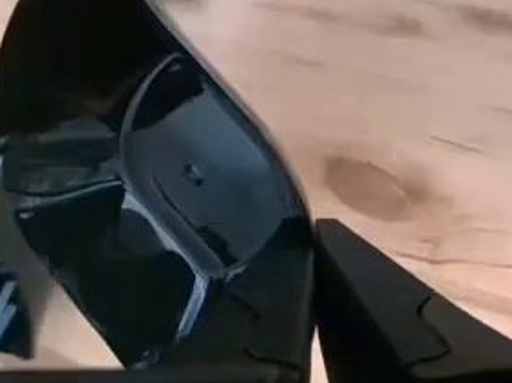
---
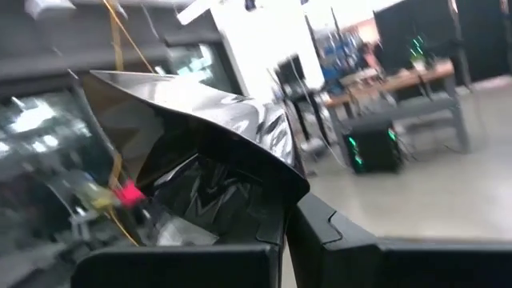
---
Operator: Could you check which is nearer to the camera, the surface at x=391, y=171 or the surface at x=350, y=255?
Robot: The surface at x=350, y=255 is nearer.
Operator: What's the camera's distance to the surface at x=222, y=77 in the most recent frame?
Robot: The surface at x=222, y=77 in the most recent frame sits about 5138 millimetres away.
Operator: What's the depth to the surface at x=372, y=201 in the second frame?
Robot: 2286 millimetres from the camera.
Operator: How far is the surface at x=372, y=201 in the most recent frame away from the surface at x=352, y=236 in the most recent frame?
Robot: approx 2472 millimetres
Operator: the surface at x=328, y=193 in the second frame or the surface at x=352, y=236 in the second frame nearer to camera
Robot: The closer one is the surface at x=352, y=236 in the second frame.
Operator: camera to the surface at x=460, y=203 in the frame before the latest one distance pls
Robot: 164 millimetres, roughly.
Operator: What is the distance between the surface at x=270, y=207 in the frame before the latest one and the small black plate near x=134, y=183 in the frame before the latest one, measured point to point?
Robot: Looks like 28 millimetres.
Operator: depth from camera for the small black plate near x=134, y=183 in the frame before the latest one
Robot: Roughly 113 millimetres from the viewpoint.
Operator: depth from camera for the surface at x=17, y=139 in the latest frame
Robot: Maybe 2687 millimetres.
